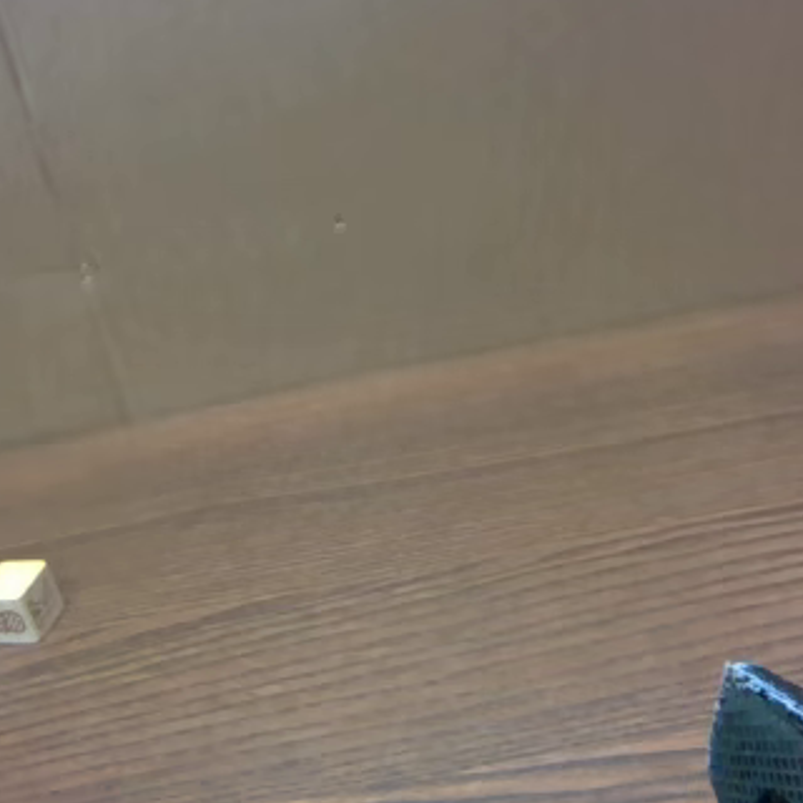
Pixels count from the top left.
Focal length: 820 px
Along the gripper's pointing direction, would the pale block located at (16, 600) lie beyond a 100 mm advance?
Yes
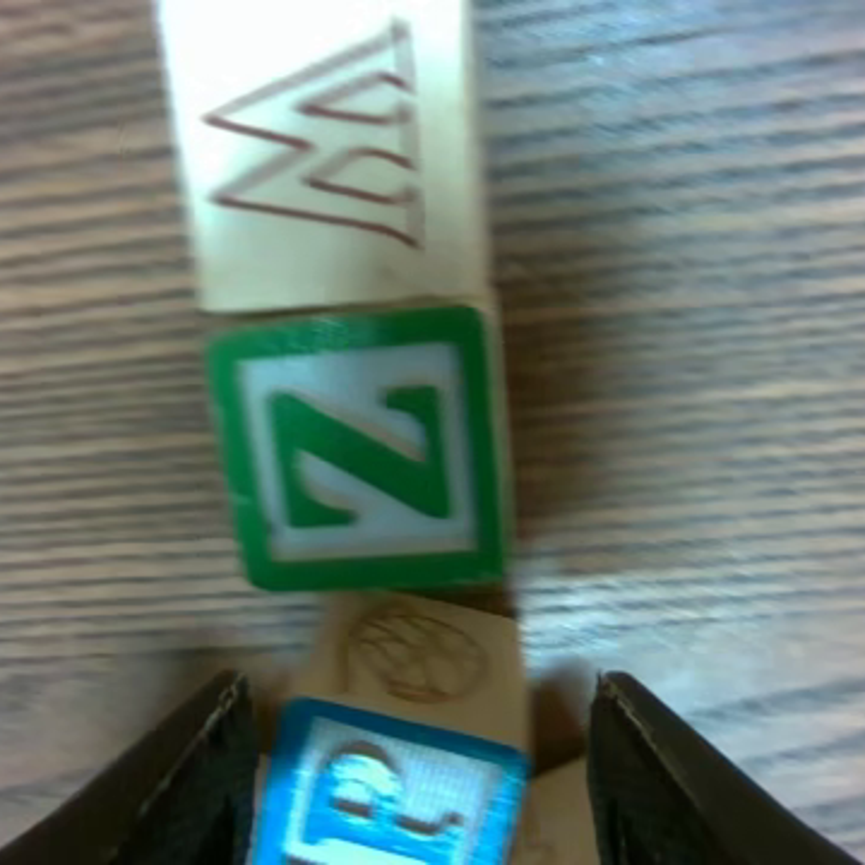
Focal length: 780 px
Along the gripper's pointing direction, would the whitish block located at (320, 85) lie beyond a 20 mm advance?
No
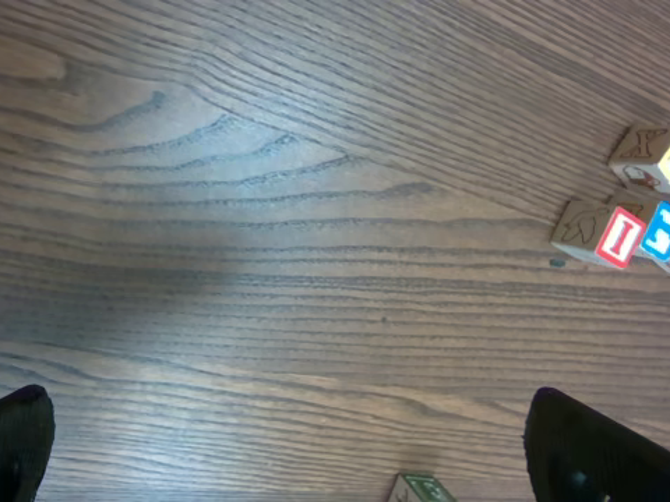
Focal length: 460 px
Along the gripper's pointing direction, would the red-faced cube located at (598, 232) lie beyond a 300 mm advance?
No
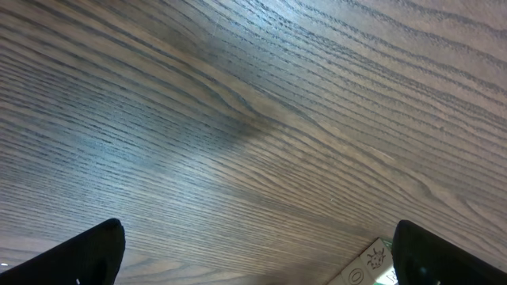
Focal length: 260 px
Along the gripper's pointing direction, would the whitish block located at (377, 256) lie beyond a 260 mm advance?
No
